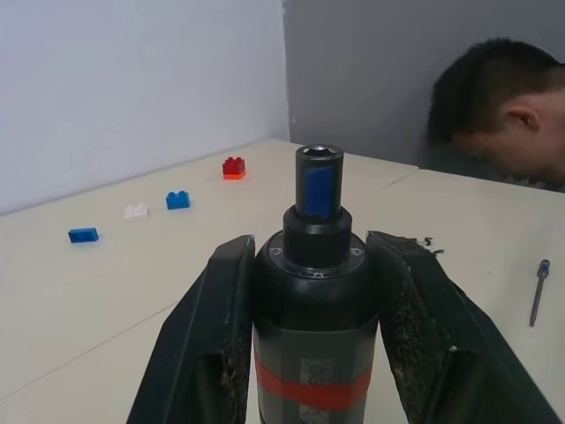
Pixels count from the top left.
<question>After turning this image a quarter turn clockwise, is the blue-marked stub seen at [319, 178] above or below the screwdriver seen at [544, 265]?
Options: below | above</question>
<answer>above</answer>
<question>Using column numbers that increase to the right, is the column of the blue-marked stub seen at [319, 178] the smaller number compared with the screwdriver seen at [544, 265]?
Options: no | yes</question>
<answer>yes</answer>
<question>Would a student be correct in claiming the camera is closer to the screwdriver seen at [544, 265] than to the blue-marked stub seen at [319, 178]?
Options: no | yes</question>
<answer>no</answer>
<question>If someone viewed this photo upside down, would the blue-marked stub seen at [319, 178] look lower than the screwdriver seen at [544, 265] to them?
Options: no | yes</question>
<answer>yes</answer>
